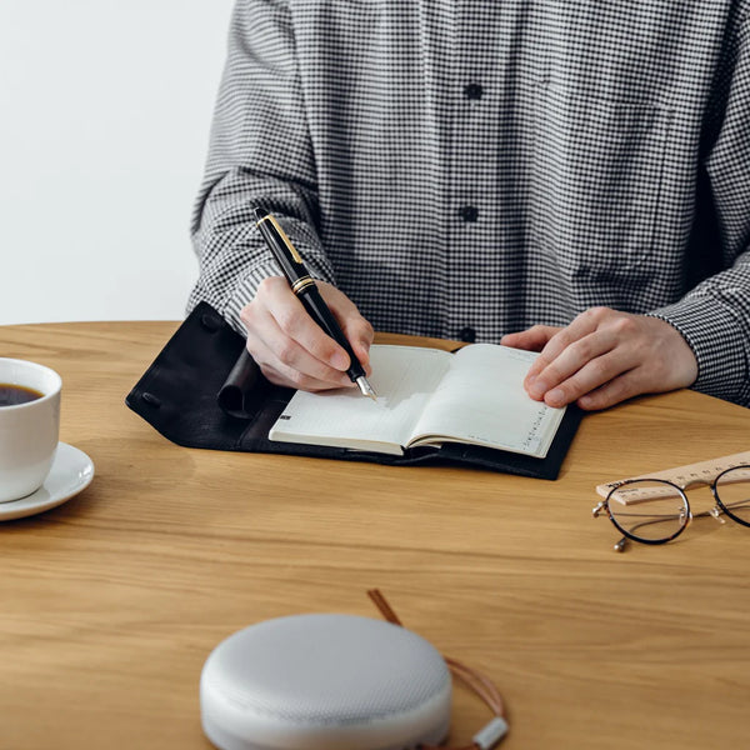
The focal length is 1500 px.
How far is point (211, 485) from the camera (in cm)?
95.7
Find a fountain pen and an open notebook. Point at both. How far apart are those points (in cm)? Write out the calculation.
Fountain pen: pixel (308, 291), depth ≈ 109.4 cm
Open notebook: pixel (429, 404), depth ≈ 104.6 cm
Offset across the image ≈ 11.9 cm
Depth offset = 109.4 - 104.6 = 4.8 cm
Total distance = sqrt(offset across the image^2 + depth offset^2) = sqrt(11.9^2 + 4.8^2) = 12.8 cm
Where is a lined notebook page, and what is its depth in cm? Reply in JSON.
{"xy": [363, 413], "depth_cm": 103.8}
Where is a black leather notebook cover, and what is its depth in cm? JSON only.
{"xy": [253, 404], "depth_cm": 106.6}
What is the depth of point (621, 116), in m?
1.343
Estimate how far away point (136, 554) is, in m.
0.883
